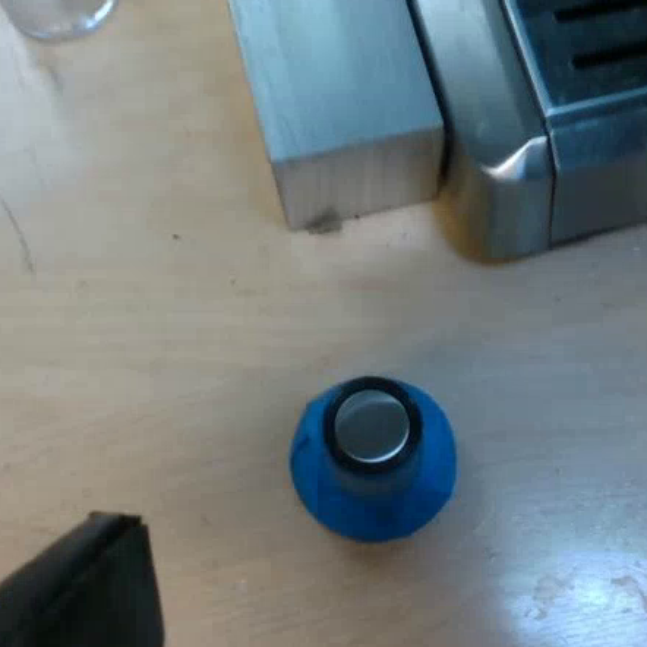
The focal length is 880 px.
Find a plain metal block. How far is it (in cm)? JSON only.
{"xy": [346, 117], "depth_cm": 25.2}
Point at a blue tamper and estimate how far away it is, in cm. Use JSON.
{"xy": [372, 461], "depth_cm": 21.1}
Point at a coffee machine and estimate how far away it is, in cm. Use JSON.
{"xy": [646, 132], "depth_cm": 25.3}
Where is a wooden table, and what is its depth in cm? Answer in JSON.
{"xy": [163, 337], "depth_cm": 28.7}
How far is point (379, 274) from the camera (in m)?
0.296
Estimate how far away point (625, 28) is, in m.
0.257
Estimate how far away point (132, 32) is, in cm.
31.3
